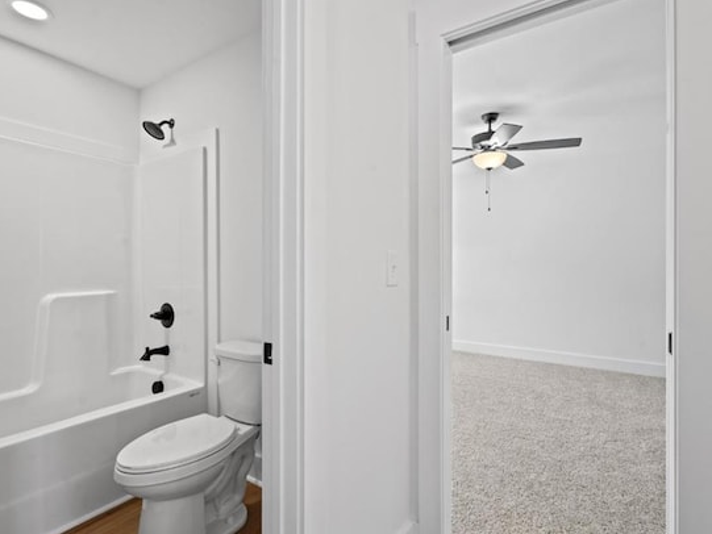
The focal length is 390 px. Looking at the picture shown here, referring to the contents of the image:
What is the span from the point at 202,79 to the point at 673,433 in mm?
2574

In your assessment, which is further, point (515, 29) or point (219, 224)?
point (219, 224)

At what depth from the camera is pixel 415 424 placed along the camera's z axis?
151cm

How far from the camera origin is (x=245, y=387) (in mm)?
1795

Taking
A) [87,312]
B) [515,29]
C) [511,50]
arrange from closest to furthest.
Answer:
1. [515,29]
2. [87,312]
3. [511,50]

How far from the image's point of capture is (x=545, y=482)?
2.02 metres

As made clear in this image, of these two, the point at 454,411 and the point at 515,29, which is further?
the point at 454,411

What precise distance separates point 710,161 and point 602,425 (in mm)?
2315

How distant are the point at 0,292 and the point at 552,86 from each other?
160 inches

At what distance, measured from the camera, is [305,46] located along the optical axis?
96 centimetres

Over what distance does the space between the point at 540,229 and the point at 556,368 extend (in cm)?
149

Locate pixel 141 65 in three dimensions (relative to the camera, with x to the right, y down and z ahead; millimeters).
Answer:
(-1224, -1151, 2183)

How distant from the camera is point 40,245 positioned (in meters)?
1.96

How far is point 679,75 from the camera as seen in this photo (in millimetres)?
1066

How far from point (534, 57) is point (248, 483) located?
338 centimetres

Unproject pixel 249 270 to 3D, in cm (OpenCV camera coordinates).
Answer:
(-57, 2, 205)

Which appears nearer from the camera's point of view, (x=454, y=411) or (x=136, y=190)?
(x=136, y=190)

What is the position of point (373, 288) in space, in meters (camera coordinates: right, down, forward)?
(0.05, 0.07, 1.25)

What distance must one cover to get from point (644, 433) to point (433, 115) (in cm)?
256

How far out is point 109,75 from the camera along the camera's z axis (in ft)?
7.17

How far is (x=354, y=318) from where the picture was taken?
45.4 inches

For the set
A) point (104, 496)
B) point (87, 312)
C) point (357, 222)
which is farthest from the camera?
point (87, 312)

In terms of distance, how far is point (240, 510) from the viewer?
172 cm
